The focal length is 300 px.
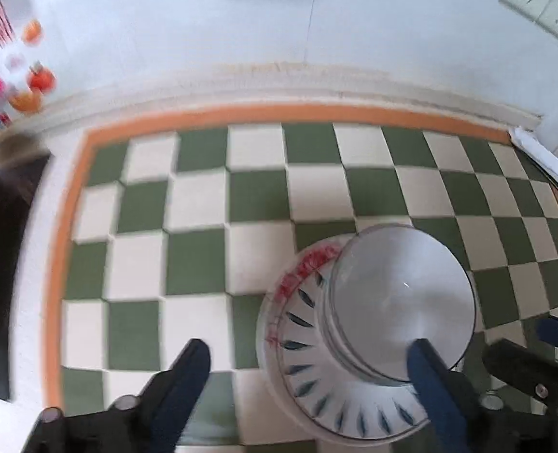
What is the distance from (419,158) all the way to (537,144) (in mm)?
328

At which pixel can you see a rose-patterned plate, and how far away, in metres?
(299, 270), 0.275 metres

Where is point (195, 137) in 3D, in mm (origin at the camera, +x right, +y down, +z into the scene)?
(-121, -130, 407)

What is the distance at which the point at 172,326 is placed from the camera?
29.1cm

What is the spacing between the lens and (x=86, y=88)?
395 millimetres

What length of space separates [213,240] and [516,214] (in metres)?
0.46

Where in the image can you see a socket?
(542, 1)

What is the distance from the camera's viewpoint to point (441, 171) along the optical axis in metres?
0.39

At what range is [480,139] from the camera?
1.435 feet

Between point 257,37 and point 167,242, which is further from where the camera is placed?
point 257,37

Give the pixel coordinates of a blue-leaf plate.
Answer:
[333,396]

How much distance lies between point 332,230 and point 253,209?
0.318 feet

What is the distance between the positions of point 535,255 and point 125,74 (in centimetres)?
71.4

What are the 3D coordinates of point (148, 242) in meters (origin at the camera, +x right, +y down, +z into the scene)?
(-0.158, 0.016, 0.335)

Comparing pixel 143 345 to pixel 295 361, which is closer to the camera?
pixel 295 361

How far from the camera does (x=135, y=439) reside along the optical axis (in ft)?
0.19

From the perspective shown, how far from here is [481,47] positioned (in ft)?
1.12

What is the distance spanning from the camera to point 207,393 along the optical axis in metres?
0.26

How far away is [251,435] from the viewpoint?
0.24m

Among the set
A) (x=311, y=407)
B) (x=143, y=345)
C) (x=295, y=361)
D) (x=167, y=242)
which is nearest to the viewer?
(x=311, y=407)

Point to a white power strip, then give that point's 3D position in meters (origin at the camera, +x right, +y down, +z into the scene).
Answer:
(546,159), at (0.530, -0.158, 0.409)
